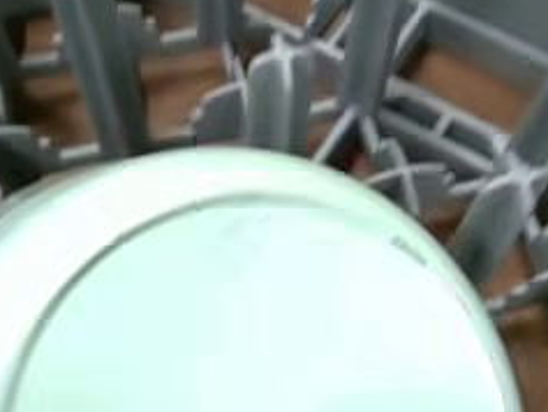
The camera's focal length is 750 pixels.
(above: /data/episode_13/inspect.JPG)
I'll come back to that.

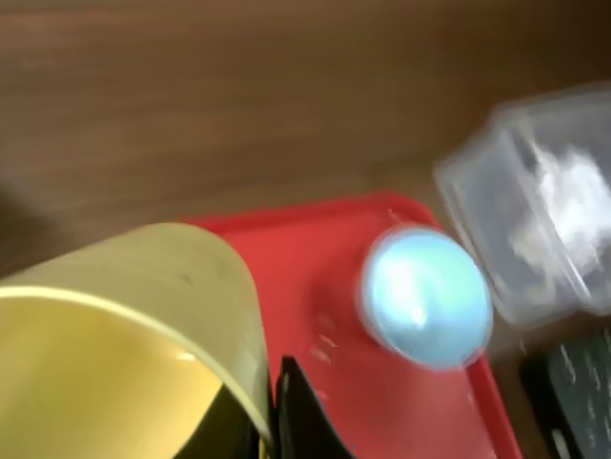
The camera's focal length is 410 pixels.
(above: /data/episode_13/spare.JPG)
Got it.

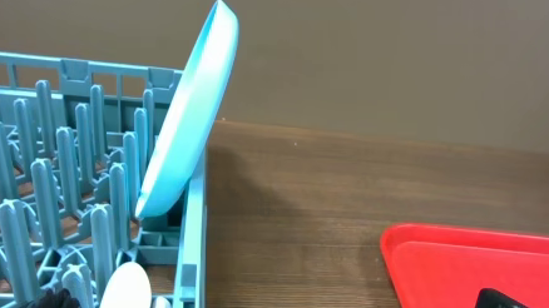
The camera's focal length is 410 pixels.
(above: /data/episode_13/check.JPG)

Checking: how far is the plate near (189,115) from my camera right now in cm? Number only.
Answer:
26.0
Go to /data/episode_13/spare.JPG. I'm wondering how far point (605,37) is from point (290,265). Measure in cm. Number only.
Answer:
62.8
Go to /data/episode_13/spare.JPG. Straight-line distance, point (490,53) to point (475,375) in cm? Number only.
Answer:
41.9
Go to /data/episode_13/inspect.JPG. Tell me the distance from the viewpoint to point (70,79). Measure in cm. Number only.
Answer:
26.0
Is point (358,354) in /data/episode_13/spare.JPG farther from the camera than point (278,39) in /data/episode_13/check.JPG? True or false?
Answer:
false
